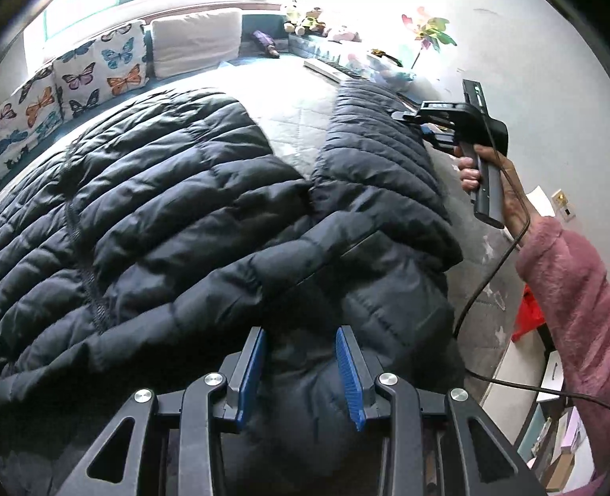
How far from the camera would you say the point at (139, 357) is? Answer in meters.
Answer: 0.109 meters.
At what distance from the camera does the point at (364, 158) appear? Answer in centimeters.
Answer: 20.6 centimeters.
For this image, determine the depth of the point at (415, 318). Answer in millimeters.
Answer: 136 millimeters.
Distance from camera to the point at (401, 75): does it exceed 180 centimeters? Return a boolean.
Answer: False
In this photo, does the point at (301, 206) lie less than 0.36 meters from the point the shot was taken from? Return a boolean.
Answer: True
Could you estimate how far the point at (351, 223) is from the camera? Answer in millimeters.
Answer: 160 millimeters.
